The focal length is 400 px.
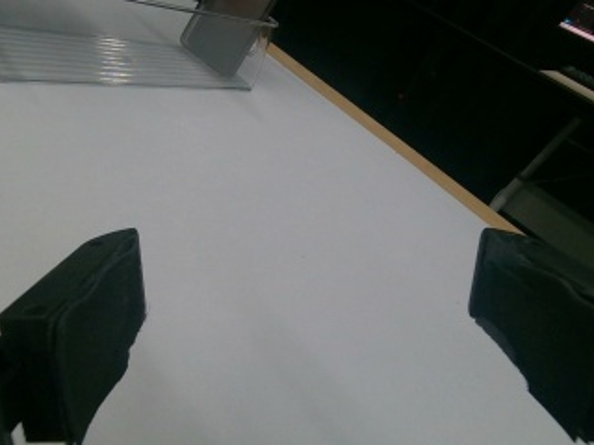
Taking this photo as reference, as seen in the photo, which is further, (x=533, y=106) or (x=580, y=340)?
(x=533, y=106)

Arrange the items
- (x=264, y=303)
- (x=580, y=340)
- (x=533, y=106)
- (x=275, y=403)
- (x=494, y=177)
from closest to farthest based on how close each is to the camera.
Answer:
1. (x=580, y=340)
2. (x=275, y=403)
3. (x=264, y=303)
4. (x=533, y=106)
5. (x=494, y=177)

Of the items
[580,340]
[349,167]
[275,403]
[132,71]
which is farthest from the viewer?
[349,167]

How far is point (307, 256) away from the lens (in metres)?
0.272

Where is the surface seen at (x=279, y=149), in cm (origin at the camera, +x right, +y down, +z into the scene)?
(-1.7, -6.6, 36.6)

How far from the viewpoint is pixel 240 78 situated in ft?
1.381

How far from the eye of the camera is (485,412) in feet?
0.772

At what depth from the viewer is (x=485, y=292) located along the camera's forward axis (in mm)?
93

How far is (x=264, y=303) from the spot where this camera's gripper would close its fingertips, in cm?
12.2

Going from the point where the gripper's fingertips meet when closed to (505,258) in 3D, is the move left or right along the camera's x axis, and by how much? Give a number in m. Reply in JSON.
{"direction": "right", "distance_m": 0.042}

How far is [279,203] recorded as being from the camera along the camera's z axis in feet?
0.998

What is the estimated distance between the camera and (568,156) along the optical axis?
153.4cm

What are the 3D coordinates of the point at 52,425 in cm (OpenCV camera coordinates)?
(-3.8, 3.2, 6.1)

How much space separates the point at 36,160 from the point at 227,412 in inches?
7.31

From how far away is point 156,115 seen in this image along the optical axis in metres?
0.324

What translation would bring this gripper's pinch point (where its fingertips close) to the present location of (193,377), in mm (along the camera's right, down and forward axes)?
(-47, 63, 65)

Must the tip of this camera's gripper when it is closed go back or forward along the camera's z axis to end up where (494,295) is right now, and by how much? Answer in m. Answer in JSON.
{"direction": "back", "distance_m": 0.022}

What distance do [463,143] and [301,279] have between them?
1647 mm

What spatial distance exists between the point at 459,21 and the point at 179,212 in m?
1.481

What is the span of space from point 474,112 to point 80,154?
1.670 meters

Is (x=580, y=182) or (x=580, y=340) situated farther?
(x=580, y=182)

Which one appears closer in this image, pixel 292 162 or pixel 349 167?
pixel 292 162

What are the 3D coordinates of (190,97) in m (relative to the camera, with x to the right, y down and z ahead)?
(-0.100, -0.117, 0.371)

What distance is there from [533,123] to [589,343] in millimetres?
1722

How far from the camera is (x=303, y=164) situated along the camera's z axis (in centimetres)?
36.5

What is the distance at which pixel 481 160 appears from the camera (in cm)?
170.9

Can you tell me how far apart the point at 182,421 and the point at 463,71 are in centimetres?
165.3
